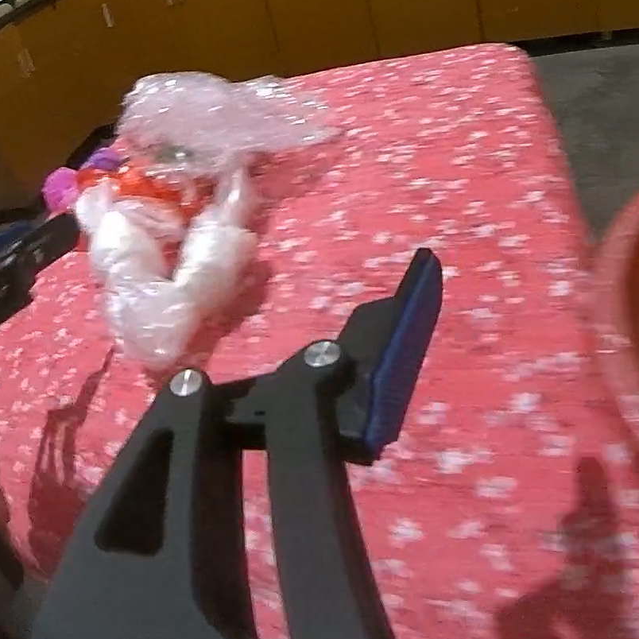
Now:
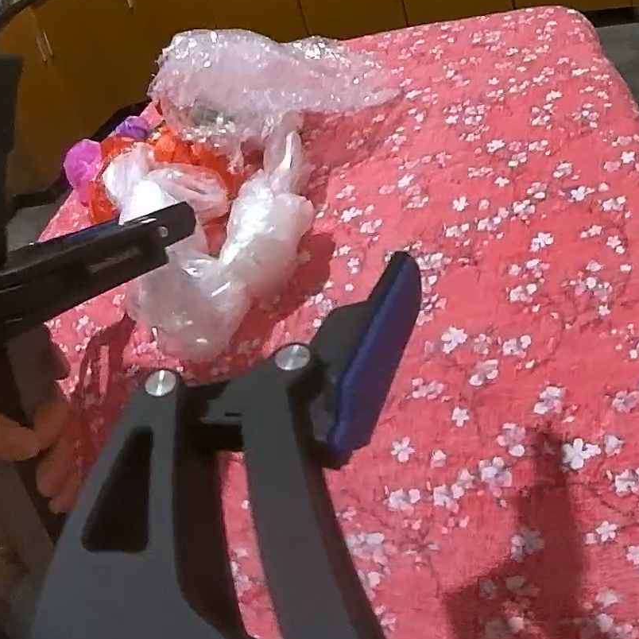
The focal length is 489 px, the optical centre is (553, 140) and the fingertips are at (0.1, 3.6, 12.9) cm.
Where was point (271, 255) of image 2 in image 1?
[216, 279]
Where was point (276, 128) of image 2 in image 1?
[225, 166]
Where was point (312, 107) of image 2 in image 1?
[258, 146]
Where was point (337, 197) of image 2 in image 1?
[278, 228]
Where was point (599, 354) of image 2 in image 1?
[483, 377]
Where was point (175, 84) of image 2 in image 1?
[137, 125]
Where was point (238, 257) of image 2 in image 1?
[188, 280]
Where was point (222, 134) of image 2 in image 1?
[178, 171]
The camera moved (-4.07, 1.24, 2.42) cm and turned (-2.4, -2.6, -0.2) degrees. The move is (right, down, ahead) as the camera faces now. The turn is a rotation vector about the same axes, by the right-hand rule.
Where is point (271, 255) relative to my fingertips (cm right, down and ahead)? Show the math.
Same point in image 1: (216, 279)
Lens distortion: too large to triangulate
Estimated depth ≈ 19.9 cm
Right of the camera ≈ -13.3 cm
Down from the camera ≈ 5.4 cm
From the fingertips = (right, down, depth) - fingertips = (-13.3, 5.4, 19.9) - (0.1, 3.6, 12.9) = (-13.4, 1.8, 7.0) cm
If I closed now, would that point be between the fingertips? no
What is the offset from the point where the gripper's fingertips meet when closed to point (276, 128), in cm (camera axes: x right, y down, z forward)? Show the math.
Same point in image 1: (225, 166)
Lens distortion: too large to triangulate
Estimated depth ≈ 26.3 cm
Right of the camera ≈ -16.8 cm
Down from the camera ≈ -0.7 cm
From the fingertips = (right, down, depth) - fingertips = (-16.8, -0.7, 26.3) - (0.1, 3.6, 12.9) = (-16.9, -4.3, 13.4) cm
If I closed now, would that point be between the fingertips? no
